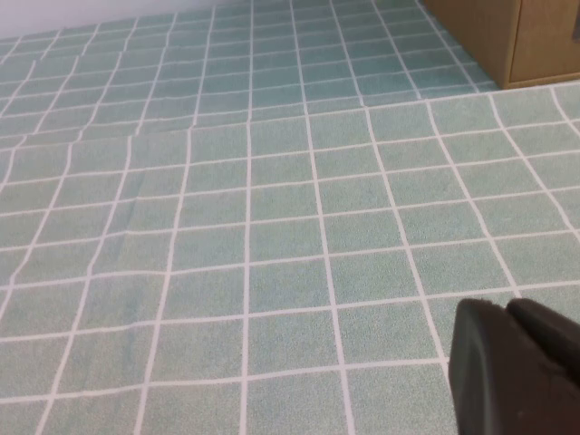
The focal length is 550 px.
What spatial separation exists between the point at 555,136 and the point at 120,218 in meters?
0.300

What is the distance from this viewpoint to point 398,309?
28.3 centimetres

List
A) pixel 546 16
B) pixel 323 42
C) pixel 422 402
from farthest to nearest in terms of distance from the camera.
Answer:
pixel 323 42
pixel 546 16
pixel 422 402

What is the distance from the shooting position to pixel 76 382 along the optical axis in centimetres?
27.2

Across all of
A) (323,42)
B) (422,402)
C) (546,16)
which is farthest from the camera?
(323,42)

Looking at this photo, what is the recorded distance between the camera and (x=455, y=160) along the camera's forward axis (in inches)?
14.62

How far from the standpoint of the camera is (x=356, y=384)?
0.253m

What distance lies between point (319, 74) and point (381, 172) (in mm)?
167

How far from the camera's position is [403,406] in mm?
242

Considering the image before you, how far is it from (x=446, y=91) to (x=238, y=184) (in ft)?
0.622

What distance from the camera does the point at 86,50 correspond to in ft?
2.091

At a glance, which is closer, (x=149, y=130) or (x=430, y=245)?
(x=430, y=245)

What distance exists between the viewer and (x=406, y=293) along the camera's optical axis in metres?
0.290

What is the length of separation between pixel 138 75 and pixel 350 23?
0.228 meters

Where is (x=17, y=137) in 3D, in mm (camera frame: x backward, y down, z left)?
(-486, -74, 241)

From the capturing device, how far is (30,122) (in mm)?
509

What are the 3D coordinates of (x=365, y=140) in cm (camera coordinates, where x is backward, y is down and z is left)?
(-40.4, -6.0, -5.3)

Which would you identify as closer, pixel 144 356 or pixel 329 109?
pixel 144 356

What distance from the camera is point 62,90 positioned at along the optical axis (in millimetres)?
558

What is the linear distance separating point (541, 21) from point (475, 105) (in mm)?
73

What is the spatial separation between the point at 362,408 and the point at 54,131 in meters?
0.377

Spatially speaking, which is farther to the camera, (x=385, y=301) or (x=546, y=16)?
(x=546, y=16)

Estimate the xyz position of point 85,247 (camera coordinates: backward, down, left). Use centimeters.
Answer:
(-35.3, 1.7, 13.2)
